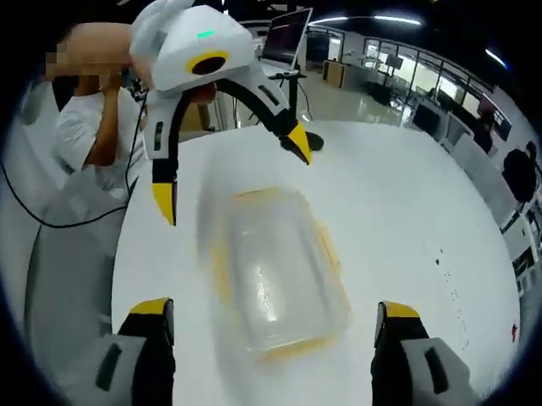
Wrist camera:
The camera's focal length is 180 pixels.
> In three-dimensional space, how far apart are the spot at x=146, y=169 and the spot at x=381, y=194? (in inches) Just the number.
22.3
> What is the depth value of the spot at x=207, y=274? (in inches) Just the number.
9.0
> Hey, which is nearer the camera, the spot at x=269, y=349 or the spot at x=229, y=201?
spot at x=269, y=349
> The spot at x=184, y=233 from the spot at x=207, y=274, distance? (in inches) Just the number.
3.4
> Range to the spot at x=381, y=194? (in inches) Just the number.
12.3
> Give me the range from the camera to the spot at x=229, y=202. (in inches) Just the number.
12.0
